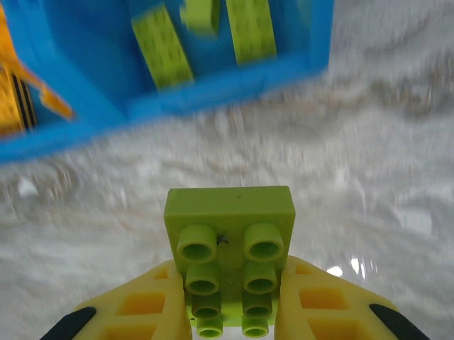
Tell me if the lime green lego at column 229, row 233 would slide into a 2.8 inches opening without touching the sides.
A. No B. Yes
B
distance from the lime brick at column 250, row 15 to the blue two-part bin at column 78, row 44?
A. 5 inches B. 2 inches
A
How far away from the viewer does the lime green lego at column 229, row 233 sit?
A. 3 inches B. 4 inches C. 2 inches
A
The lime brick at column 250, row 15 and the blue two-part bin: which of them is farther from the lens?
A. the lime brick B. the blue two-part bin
A
